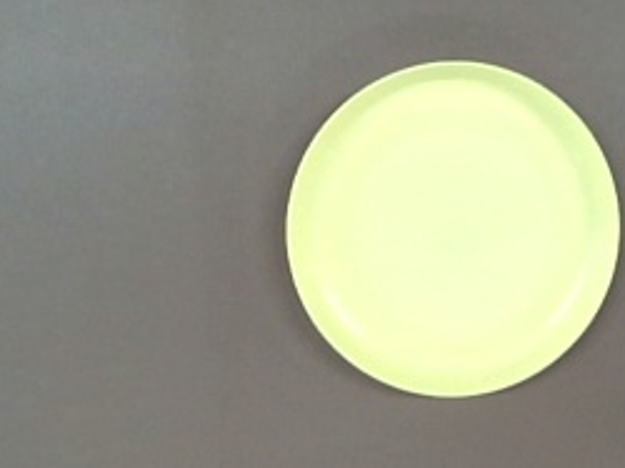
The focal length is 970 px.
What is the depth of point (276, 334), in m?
0.564
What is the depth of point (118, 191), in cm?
54.9
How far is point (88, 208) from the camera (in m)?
0.551
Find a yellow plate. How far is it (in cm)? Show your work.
Position in the image: (451, 203)
Edges: (452, 63), (452, 396)
Size in the image = 396 - 63 = 333 px
Real size ~ 18.4 cm
Depth = focal length * real size / size in the image = 970 * 18.4 / 333 = 53.6 cm
